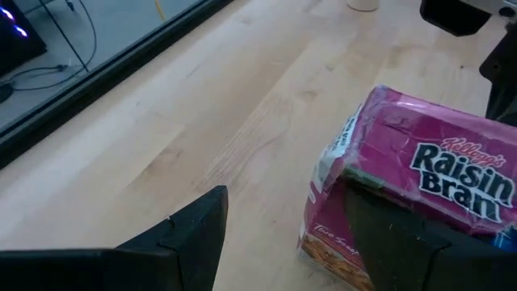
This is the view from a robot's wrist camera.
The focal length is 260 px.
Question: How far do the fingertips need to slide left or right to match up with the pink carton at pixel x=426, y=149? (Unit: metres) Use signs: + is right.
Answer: +0.044

